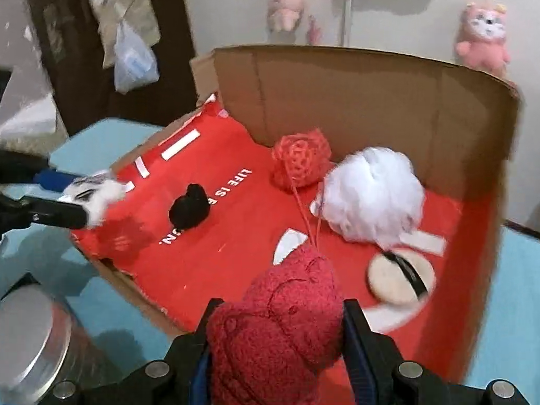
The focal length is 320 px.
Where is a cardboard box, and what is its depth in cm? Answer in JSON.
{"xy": [367, 96], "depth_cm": 29.2}
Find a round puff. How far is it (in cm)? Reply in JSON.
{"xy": [399, 278], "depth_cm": 23.1}
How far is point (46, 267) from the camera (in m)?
0.306
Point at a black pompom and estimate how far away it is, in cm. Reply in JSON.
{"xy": [190, 205], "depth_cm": 30.4}
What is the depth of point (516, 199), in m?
1.040
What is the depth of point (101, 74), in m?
1.151
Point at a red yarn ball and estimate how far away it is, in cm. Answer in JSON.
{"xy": [302, 156], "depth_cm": 30.2}
